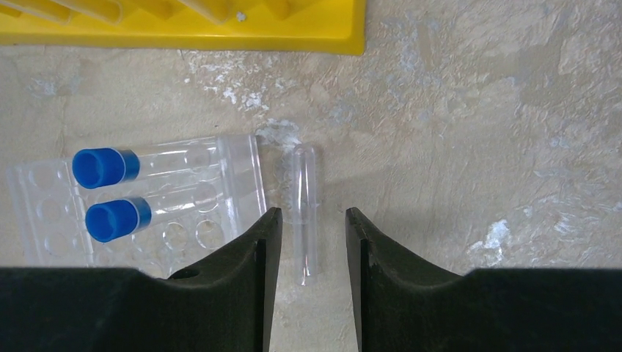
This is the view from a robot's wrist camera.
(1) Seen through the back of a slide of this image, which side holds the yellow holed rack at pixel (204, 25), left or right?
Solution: right
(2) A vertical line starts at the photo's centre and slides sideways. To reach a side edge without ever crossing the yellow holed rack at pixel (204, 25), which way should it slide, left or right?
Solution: right
